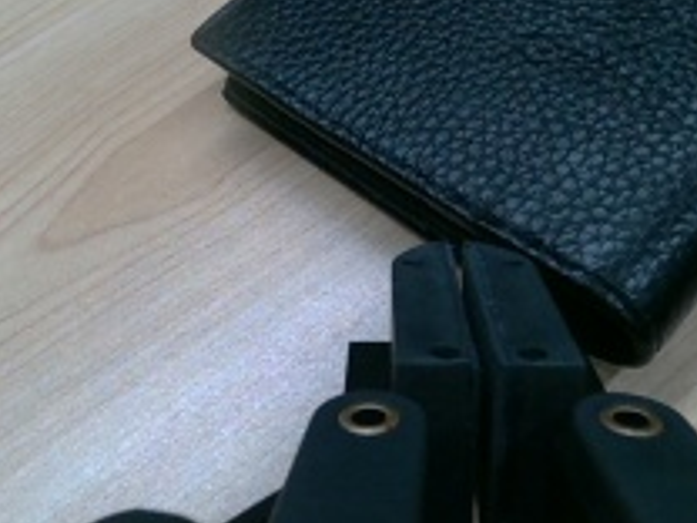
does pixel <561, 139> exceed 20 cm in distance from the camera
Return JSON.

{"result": false}

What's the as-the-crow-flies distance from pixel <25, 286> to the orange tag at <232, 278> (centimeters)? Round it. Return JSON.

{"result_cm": null}

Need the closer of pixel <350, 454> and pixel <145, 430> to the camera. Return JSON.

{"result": "pixel <350, 454>"}

